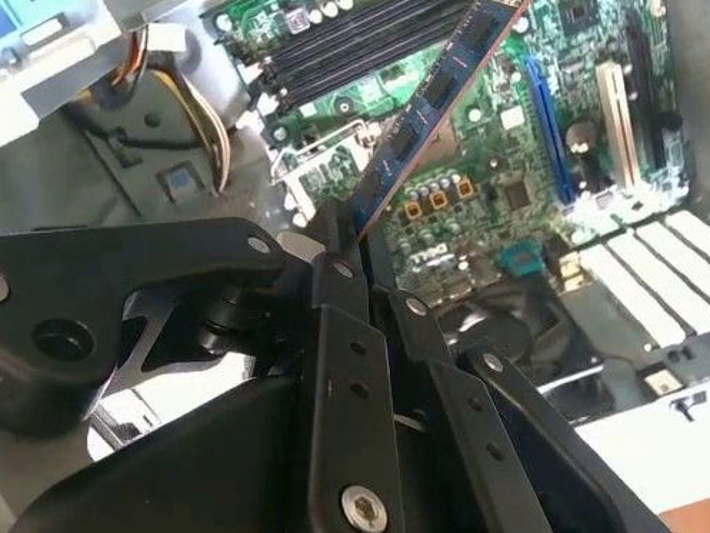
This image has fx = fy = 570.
### Check whether the distance from the camera to the spot at (665, 305) is below 50 centimetres.
Yes.

### Can you estimate how far the spot at (287, 223) is from the spot at (27, 43)? Tell me briefly.
Estimated: 18.0 centimetres.

### What distance separates the spot at (215, 423) from the camera? Tell me briefly.
Around 7.4 centimetres.

### Distance from the spot at (649, 207) to the spot at (179, 482)? Tell me briefly.
~41.1 centimetres

### The spot at (287, 223) vs the spot at (707, 399), which is nearer the lens? Tell me briefly.
The spot at (707, 399) is nearer.

### How far does the camera sit from the spot at (179, 482)? Tell me briefly.
It's 6.4 centimetres away.

### Does the camera see the spot at (27, 43) at a greater distance than the spot at (649, 207)?
No.

